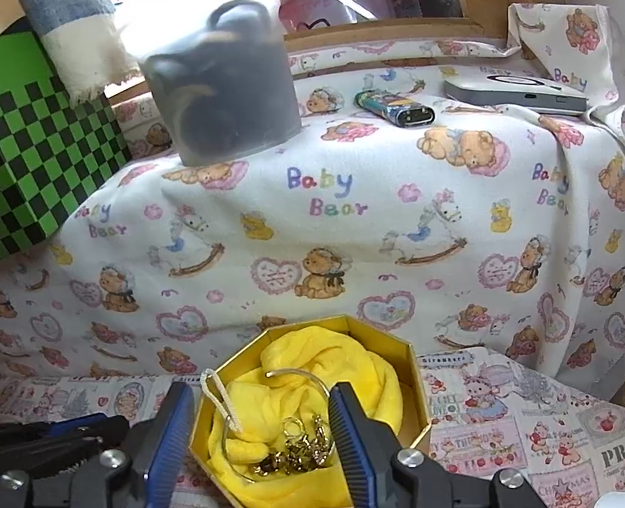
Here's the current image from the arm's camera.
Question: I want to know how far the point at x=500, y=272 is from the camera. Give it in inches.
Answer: About 7.4 inches

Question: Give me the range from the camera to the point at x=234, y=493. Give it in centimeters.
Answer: About 13.0 centimeters

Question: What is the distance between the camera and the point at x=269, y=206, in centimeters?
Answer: About 17.2 centimeters

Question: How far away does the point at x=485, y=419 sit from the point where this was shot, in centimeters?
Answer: About 17.6 centimeters

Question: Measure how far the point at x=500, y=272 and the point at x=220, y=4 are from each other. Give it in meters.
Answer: About 0.205 meters

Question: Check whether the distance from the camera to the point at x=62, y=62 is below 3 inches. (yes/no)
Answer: No

